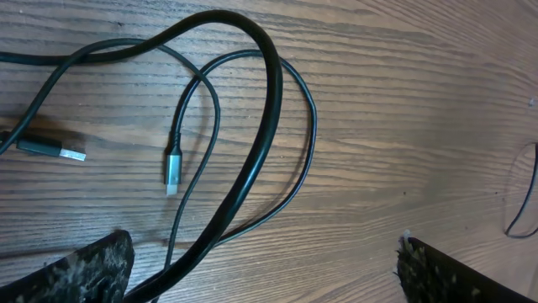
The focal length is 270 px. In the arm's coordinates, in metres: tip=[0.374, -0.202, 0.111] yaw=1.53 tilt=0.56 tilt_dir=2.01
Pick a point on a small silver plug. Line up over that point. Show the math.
Small silver plug: at (172, 169)
Spot straight below the gripper: (187, 168)
Offset right in the picture ≈ -0.012 m
Offset up in the picture ≈ 0.002 m
Picture right, in the arm's axes = (cos(yaw), sin(yaw)) = (cos(1.53), sin(1.53)) = (0.041, 0.999)
Picture up, in the arm's axes = (-sin(yaw), cos(yaw)) = (-0.999, 0.041)
Move = offset right × picture right + offset up × picture up = -0.012 × (0.041, 0.999) + 0.002 × (-0.999, 0.041) = (-0.002, -0.012) m
Target = tip + move = (0.374, -0.202) + (-0.002, -0.012) = (0.372, -0.214) m
Distance to move = √((-0.002)² + (-0.012)²) = 0.012 m
Already lined up (within 0.02 m)? 0.012 < 0.02, so yes
